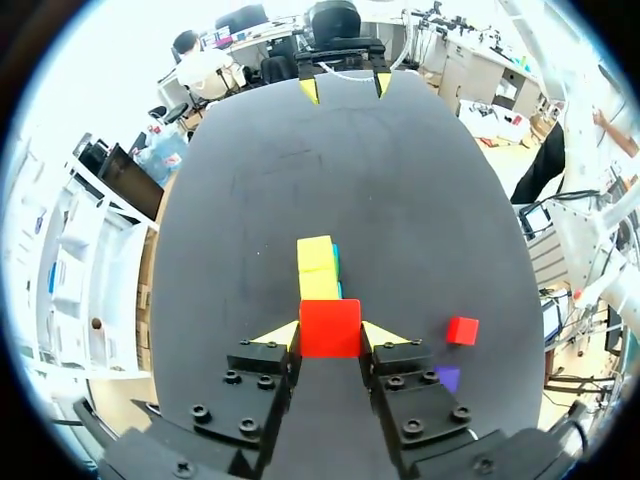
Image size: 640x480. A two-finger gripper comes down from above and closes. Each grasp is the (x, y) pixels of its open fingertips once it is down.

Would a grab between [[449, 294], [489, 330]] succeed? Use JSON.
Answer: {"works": false, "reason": "slips"}

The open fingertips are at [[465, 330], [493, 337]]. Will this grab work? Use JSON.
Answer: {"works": false, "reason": "finger_hits_object"}

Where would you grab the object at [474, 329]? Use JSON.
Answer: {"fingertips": [[441, 360], [472, 303]]}

